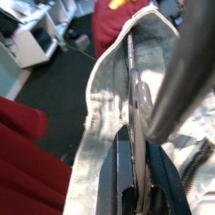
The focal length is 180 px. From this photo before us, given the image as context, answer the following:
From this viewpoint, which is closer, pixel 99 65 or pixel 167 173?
pixel 167 173

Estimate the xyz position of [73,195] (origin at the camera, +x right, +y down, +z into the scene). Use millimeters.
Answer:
(-19, 48, 99)

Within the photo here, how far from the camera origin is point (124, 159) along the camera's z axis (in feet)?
0.241

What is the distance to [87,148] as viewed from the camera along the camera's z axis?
0.107 meters

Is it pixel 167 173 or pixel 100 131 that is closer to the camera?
pixel 167 173

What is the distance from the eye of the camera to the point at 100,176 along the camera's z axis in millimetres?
72

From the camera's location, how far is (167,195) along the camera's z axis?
0.205 feet

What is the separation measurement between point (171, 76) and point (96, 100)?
0.234ft

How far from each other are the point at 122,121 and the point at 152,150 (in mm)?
48

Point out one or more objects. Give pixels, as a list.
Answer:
- silver metal hanger [135,107]

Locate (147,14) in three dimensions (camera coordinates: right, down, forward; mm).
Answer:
(26, -59, 111)

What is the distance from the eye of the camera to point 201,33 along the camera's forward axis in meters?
0.039

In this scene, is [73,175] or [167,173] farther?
[73,175]

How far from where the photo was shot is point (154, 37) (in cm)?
12.0

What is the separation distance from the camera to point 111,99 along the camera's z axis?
0.389 ft

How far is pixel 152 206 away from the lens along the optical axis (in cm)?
6.7

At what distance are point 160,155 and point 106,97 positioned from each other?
5.6cm
